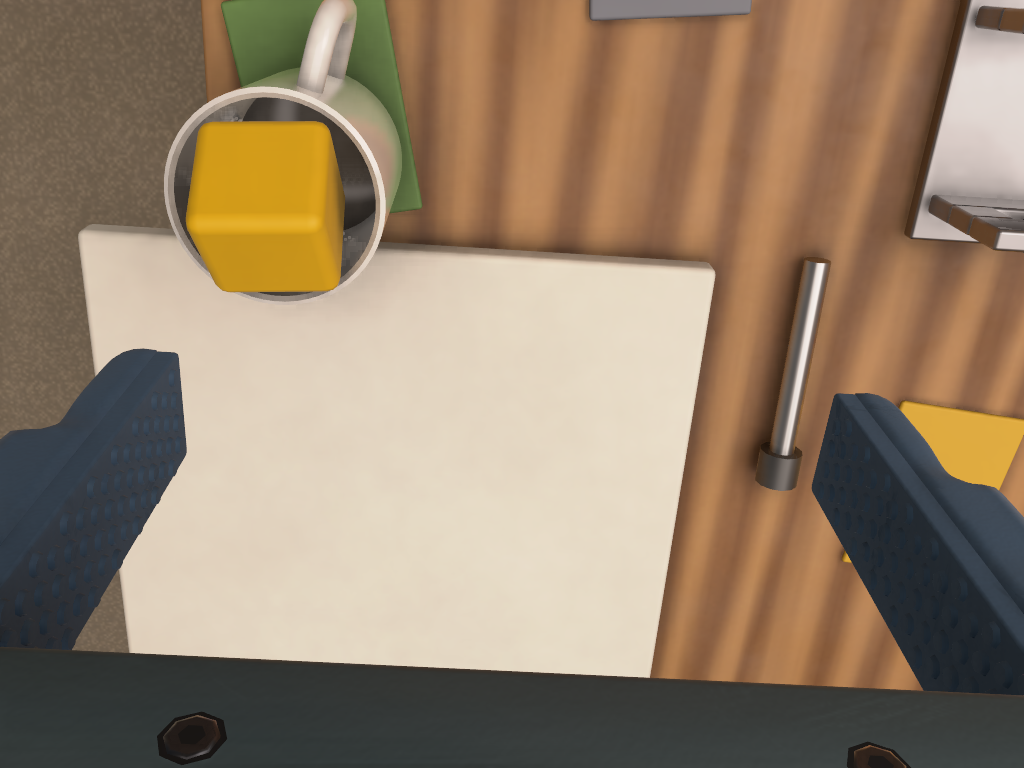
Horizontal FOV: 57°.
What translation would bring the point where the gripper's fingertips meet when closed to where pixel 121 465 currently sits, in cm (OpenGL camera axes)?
(-5.5, -0.5, 3.0)

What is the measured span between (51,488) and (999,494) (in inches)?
5.03

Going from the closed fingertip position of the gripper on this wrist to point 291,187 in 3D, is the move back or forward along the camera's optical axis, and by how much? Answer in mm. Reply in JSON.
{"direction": "forward", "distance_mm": 189}

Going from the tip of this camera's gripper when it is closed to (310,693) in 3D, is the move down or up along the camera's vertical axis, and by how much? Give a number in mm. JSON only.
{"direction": "down", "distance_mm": 17}

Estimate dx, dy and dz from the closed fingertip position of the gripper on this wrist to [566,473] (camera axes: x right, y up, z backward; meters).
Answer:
(0.032, -0.044, -0.374)

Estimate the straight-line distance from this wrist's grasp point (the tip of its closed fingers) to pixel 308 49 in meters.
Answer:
0.264

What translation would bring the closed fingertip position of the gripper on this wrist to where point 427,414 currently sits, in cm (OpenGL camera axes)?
(-4.6, -1.0, -35.7)

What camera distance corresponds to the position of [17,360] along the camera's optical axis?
1330 millimetres

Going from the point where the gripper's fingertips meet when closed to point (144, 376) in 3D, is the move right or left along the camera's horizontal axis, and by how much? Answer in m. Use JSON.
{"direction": "left", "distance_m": 0.057}

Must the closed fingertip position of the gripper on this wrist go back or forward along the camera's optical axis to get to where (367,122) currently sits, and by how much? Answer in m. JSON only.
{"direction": "forward", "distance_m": 0.239}

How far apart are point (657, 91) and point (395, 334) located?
0.601 ft

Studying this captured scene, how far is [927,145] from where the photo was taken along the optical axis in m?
0.479

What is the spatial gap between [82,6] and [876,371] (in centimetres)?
105.1

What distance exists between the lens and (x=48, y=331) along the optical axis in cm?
131.3

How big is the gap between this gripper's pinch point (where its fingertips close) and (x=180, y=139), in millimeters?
268

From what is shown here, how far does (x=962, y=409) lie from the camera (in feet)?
1.784

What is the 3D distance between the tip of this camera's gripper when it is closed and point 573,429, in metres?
0.365

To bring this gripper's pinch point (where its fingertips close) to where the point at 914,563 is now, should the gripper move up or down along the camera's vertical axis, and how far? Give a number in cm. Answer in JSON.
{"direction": "down", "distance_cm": 1.8}

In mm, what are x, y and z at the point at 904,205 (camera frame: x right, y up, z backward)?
(207, 94, -495)

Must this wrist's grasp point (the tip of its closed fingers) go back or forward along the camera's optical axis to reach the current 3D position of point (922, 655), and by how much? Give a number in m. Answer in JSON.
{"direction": "back", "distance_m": 0.038}
